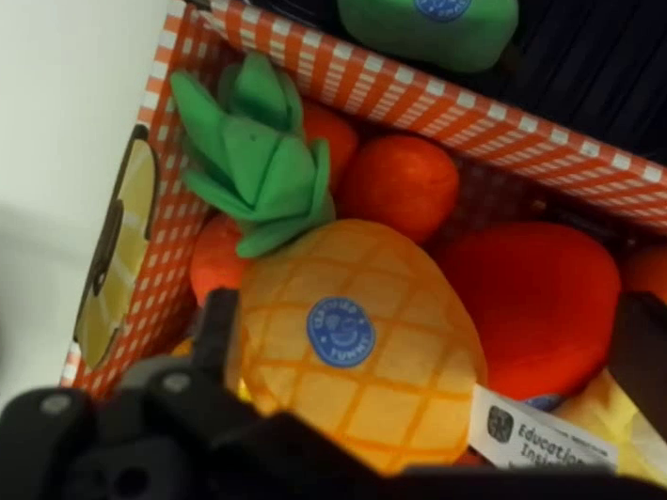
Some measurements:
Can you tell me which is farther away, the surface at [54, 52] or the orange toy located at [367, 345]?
surface at [54, 52]
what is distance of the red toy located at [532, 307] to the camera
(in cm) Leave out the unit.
26.6
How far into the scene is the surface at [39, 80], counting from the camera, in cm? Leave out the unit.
31.5
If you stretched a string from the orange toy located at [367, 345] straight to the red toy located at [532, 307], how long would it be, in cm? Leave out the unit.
8.3
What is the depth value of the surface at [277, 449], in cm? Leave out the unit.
9.1
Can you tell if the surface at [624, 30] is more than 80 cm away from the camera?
no
